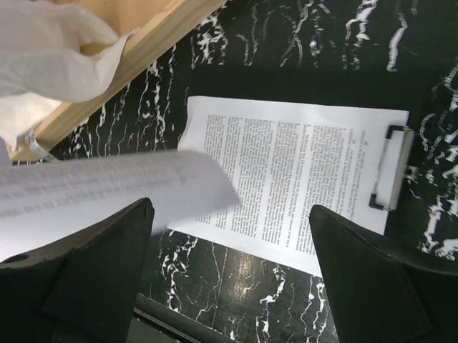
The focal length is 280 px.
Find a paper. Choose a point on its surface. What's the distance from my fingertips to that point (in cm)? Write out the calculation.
Where the fingertips would meet: pixel (228, 211), depth ≈ 14.9 cm
Paper: pixel (291, 157), depth ≈ 36.3 cm
Forward = object depth − fingertip depth = 36.3 − 14.9 = 21.4 cm
Right of the fingertips ≈ 7.9 cm
Down from the fingertips ≈ -4.1 cm
Distance = √(forward² + right² + down²) = √(21.4² + 7.9² + (-4.1)²) = 23.2 cm
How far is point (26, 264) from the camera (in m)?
0.07
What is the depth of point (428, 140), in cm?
29.9
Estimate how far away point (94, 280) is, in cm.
8.9
